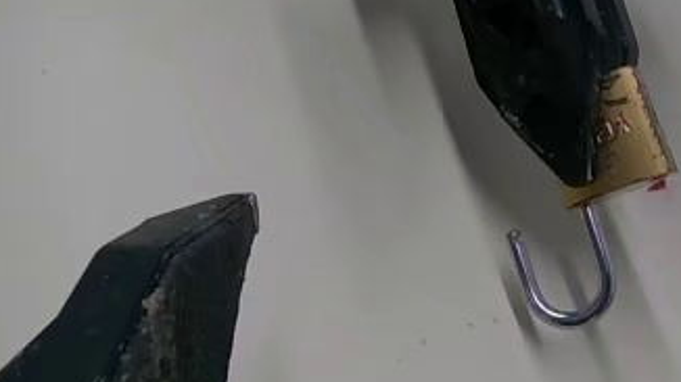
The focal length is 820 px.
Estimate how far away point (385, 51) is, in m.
0.218
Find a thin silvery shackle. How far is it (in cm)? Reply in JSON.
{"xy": [567, 278], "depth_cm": 19.1}
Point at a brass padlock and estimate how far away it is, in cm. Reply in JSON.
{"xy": [621, 136], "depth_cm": 17.1}
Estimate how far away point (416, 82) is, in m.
0.215
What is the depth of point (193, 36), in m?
0.209
